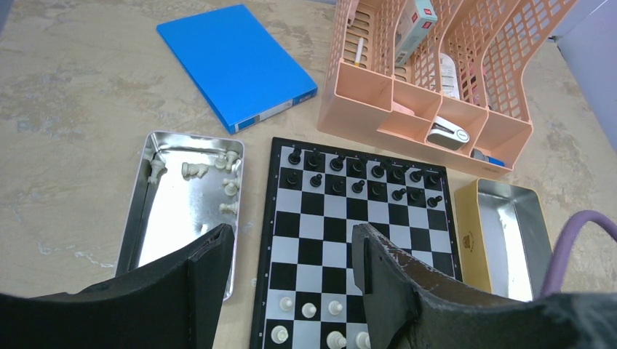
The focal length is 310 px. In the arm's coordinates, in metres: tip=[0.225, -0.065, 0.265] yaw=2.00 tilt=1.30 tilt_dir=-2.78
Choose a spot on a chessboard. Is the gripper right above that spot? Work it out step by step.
Chessboard: pixel (342, 243)
Where the gripper would land: (253, 290)
Offset right in the image ≈ 0.108 m
Offset up in the image ≈ 0.060 m
Image right, in the arm's axes = (cos(yaw), sin(yaw)) = (cos(2.00), sin(2.00)) = (-0.416, 0.909)
Image up, in the arm's axes = (-sin(yaw), cos(yaw)) = (-0.909, -0.416)
Move = offset right · image right + offset up · image up = 0.108 · (-0.416, 0.909) + 0.060 · (-0.909, -0.416) = (-0.099, 0.073) m
Goal = tip + move = (0.225, -0.065) + (-0.099, 0.073) = (0.126, 0.008) m
Length of the move = √((-0.099)² + 0.073²) = 0.123 m
Lined up (within 0.02 m)? 0.123 ≥ 0.02, so no
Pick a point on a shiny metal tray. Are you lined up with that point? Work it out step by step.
Shiny metal tray: pixel (174, 218)
Where the gripper would land: (253, 290)
Offset right in the image ≈ -0.101 m
Offset up in the image ≈ 0.079 m
Image right, in the arm's axes = (cos(yaw), sin(yaw)) = (cos(2.00), sin(2.00)) = (-0.416, 0.909)
Image up, in the arm's axes = (-sin(yaw), cos(yaw)) = (-0.909, -0.416)
Move = offset right · image right + offset up · image up = -0.101 · (-0.416, 0.909) + 0.079 · (-0.909, -0.416) = (-0.030, -0.125) m
Goal = tip + move = (0.225, -0.065) + (-0.030, -0.125) = (0.195, -0.190) m
Length of the move = √((-0.030)² + (-0.125)²) = 0.129 m
Lined up (within 0.02 m)? 0.129 ≥ 0.02, so no
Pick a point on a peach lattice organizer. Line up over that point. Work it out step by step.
Peach lattice organizer: pixel (436, 80)
Where the gripper would land: (253, 290)
Offset right in the image ≈ 0.252 m
Offset up in the image ≈ 0.313 m
Image right, in the arm's axes = (cos(yaw), sin(yaw)) = (cos(2.00), sin(2.00)) = (-0.416, 0.909)
Image up, in the arm's axes = (-sin(yaw), cos(yaw)) = (-0.909, -0.416)
Move = offset right · image right + offset up · image up = 0.252 · (-0.416, 0.909) + 0.313 · (-0.909, -0.416) = (-0.389, 0.099) m
Goal = tip + move = (0.225, -0.065) + (-0.389, 0.099) = (-0.164, 0.034) m
Length of the move = √((-0.389)² + 0.099²) = 0.401 m
Lined up to begin with (within 0.02 m)? 0.401 ≥ 0.02, so no
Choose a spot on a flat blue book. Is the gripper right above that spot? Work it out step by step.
Flat blue book: pixel (236, 62)
Where the gripper would land: (253, 290)
Offset right in the image ≈ -0.056 m
Offset up in the image ≈ 0.334 m
Image right, in the arm's axes = (cos(yaw), sin(yaw)) = (cos(2.00), sin(2.00)) = (-0.416, 0.909)
Image up, in the arm's axes = (-sin(yaw), cos(yaw)) = (-0.909, -0.416)
Move = offset right · image right + offset up · image up = -0.056 · (-0.416, 0.909) + 0.334 · (-0.909, -0.416) = (-0.280, -0.190) m
Goal = tip + move = (0.225, -0.065) + (-0.280, -0.190) = (-0.055, -0.255) m
Length of the move = √((-0.280)² + (-0.190)²) = 0.338 m
Lined up (within 0.02 m)? 0.338 ≥ 0.02, so no
